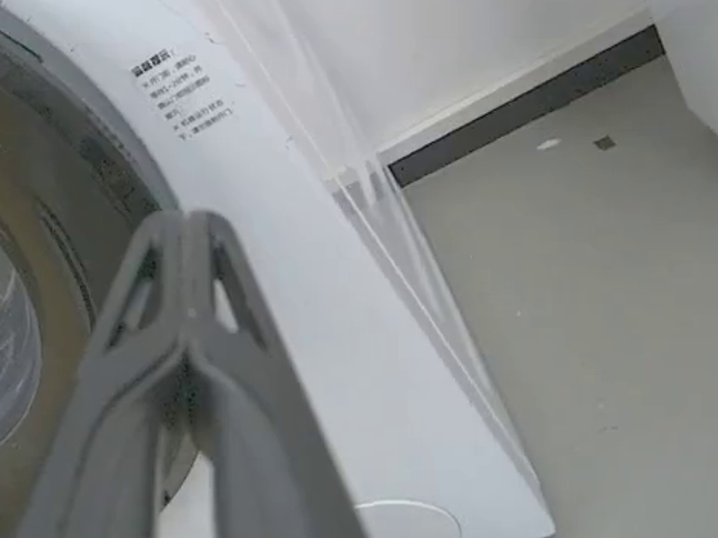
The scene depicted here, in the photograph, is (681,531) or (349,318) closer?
(349,318)

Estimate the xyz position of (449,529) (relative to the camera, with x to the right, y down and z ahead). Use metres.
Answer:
(0.060, 0.184, 0.589)

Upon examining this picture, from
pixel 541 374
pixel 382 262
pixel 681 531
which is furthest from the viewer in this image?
pixel 541 374

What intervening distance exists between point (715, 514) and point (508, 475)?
6.08 inches

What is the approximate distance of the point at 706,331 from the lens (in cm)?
71.0

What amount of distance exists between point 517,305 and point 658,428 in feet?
0.614

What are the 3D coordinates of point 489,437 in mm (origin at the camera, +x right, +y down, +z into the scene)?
(80, 107, 535)

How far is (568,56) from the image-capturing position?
942 mm

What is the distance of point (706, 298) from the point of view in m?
0.730

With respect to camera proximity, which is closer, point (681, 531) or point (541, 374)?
point (681, 531)

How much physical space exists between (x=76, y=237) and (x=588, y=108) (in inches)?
29.99

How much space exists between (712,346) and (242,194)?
47.0 centimetres

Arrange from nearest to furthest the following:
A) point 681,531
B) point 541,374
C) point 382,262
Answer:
point 382,262 → point 681,531 → point 541,374

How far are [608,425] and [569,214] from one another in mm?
256

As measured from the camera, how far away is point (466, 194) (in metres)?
0.972

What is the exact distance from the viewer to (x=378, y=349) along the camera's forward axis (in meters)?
0.468

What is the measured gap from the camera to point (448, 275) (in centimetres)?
88.5

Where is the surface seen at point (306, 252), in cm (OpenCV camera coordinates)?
(-2.8, -0.9, 41.5)

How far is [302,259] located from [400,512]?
23.6 centimetres

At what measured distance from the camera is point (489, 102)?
96.5cm

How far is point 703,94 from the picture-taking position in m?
0.771

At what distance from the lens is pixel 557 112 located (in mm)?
992
